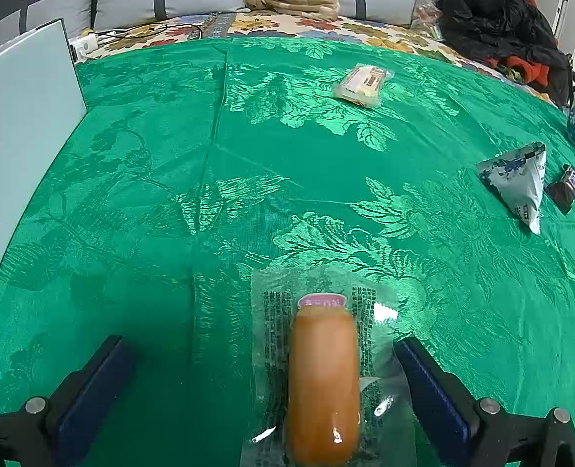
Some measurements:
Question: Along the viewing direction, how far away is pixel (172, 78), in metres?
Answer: ~0.265 metres

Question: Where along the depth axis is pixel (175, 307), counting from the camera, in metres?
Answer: ~0.118 metres

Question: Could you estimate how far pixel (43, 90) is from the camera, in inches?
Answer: ~6.0 inches

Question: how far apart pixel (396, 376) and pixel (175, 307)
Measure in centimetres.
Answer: ~9.4 centimetres

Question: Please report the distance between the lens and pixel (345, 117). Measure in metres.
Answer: ~0.224 metres

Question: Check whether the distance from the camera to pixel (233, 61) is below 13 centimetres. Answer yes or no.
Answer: no

